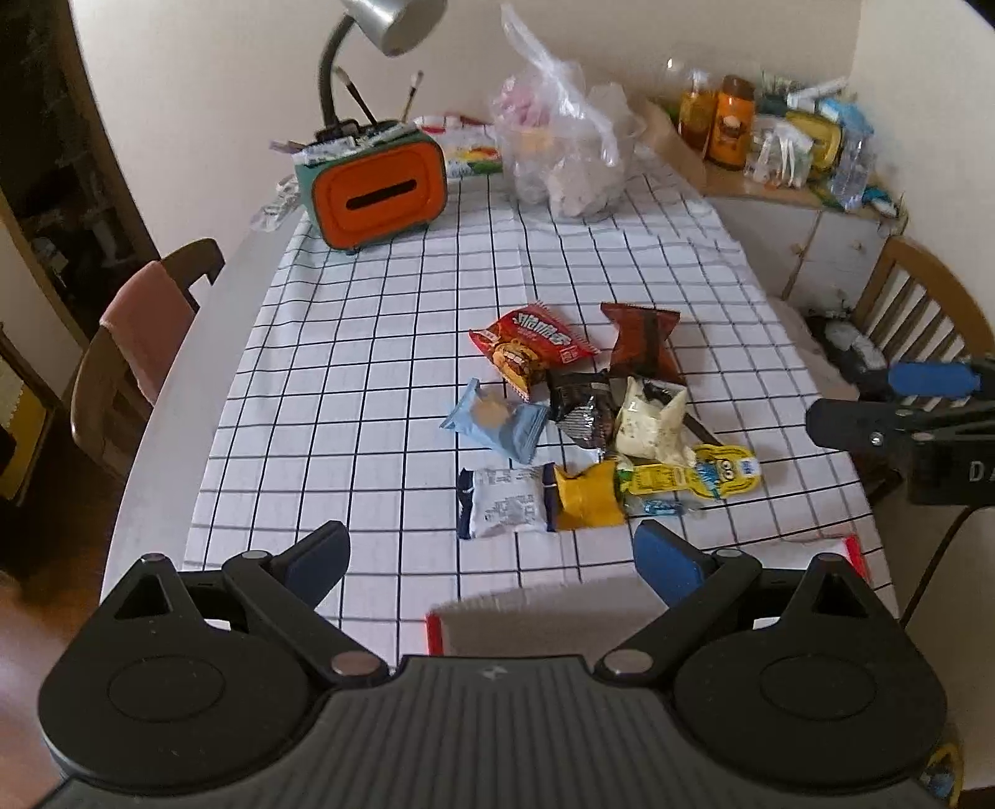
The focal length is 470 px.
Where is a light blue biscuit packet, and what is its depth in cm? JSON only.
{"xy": [509, 428], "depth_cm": 42.1}
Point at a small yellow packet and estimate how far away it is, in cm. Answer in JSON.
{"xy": [589, 504], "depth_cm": 36.4}
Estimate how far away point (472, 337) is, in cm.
47.4
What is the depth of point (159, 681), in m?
0.046
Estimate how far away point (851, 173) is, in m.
0.649
